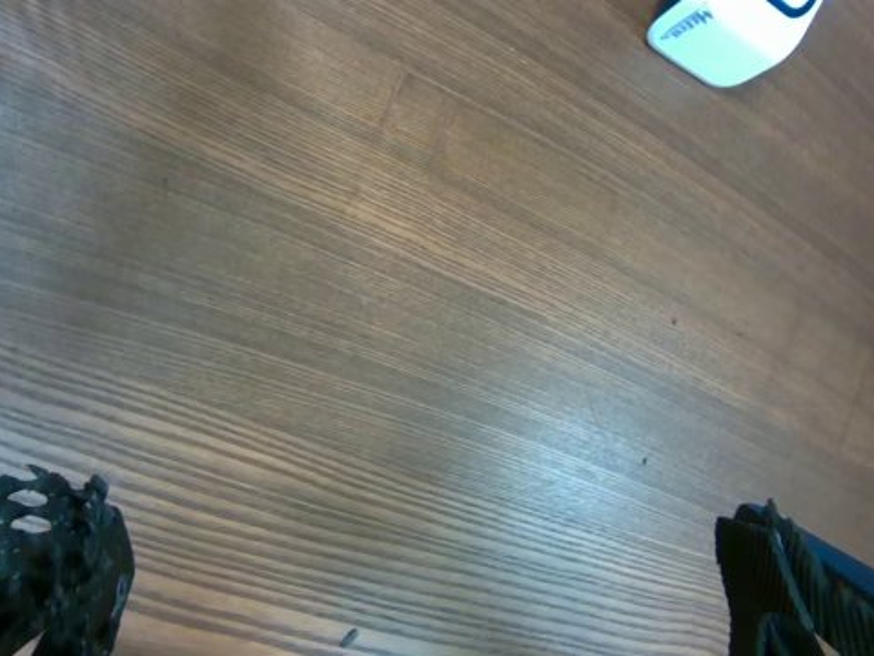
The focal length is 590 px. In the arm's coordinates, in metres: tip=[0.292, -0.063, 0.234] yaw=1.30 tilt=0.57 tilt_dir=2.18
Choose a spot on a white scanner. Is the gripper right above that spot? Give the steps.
White scanner: pixel (727, 39)
Spot straight below the gripper: (260, 377)
Offset right in the image ≈ 0.293 m
Offset up in the image ≈ 0.220 m
Image right, in the arm's axes = (cos(yaw), sin(yaw)) = (cos(1.30), sin(1.30)) = (0.267, 0.964)
Image up, in the arm's axes = (-sin(yaw), cos(yaw)) = (-0.964, 0.267)
Move = offset right × image right + offset up × image up = 0.293 × (0.267, 0.964) + 0.220 × (-0.964, 0.267) = (-0.134, 0.341) m
Goal = tip + move = (0.292, -0.063) + (-0.134, 0.341) = (0.158, 0.278) m
Length of the move = √((-0.134)² + 0.341²) = 0.366 m
Lined up (within 0.02 m)? 0.366 ≥ 0.02, so no
